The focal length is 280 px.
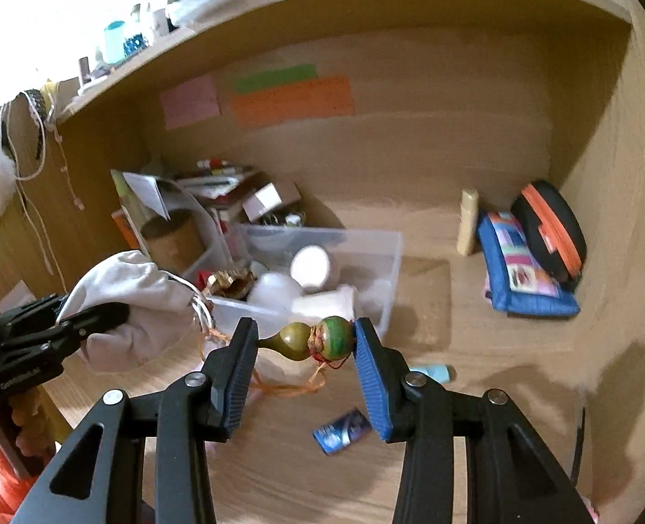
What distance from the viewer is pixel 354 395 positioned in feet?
0.808

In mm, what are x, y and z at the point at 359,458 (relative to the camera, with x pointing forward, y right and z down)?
(193, 34, 164)

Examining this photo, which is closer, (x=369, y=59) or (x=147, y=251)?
(x=369, y=59)

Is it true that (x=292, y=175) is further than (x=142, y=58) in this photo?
Yes

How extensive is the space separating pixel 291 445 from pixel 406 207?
36.6 cm

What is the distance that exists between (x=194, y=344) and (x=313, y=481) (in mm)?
225

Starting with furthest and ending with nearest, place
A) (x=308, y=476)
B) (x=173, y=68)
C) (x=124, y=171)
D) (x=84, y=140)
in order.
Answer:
(x=124, y=171) → (x=84, y=140) → (x=173, y=68) → (x=308, y=476)

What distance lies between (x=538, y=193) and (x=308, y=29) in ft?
1.110

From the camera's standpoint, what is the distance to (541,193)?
10.13 inches

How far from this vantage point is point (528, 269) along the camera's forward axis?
25.7cm

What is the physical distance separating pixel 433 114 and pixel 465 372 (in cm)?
32.6

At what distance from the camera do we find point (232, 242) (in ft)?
1.324

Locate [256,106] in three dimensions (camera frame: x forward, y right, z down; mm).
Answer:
(396, -104, -251)

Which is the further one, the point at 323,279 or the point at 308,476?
the point at 323,279

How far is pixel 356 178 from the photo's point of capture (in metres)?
0.425

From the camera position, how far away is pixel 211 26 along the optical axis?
0.161 metres

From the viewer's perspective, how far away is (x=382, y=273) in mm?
375

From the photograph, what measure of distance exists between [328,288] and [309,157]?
0.221 m

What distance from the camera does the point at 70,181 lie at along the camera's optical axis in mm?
331

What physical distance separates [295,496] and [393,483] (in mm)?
79

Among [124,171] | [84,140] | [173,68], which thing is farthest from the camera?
[124,171]

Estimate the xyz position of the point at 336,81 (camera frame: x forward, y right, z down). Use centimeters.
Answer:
(34.3, 2.5, -25.7)

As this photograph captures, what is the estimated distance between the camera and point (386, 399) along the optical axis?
0.235 ft
